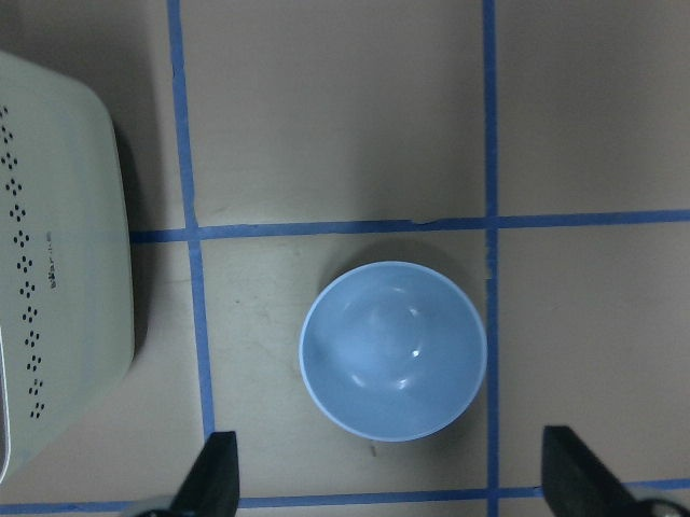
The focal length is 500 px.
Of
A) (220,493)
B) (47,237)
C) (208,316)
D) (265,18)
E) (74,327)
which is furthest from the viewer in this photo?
(208,316)

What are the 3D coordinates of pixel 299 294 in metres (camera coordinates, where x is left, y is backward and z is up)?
(0.040, -0.413, -0.028)

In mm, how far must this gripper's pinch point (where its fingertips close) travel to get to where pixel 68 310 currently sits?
233

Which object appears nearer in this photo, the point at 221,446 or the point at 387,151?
the point at 221,446

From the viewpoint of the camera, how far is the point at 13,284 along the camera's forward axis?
0.839 ft

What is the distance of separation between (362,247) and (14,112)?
0.247 meters

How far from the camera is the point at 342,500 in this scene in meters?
0.439

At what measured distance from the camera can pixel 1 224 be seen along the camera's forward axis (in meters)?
0.250

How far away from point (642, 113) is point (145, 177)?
396 mm

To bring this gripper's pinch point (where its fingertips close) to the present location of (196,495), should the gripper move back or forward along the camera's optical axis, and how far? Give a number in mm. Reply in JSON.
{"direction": "back", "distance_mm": 48}

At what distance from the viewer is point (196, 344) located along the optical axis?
0.416 m

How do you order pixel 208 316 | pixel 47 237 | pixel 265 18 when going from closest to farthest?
pixel 47 237 < pixel 265 18 < pixel 208 316

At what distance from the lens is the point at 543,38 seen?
0.386 meters

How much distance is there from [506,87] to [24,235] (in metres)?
0.343

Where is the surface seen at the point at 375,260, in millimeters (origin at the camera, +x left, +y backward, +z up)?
(-23, -411, 0)

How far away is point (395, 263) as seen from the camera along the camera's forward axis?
0.374m

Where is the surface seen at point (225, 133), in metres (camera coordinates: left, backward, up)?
(0.096, -0.392, 0.100)

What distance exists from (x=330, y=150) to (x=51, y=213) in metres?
0.200

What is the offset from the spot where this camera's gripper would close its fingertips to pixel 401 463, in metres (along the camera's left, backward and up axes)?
(-0.035, -0.276, -0.120)

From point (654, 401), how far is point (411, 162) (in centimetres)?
29.4

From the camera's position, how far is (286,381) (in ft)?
1.390

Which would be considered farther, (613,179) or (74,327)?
(613,179)

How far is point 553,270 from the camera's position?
41.1cm

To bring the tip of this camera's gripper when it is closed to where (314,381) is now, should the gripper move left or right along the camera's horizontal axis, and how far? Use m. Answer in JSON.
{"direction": "left", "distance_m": 0.038}

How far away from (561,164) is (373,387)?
0.774ft

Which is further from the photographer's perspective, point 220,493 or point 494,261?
point 494,261

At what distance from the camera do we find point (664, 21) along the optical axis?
385 mm
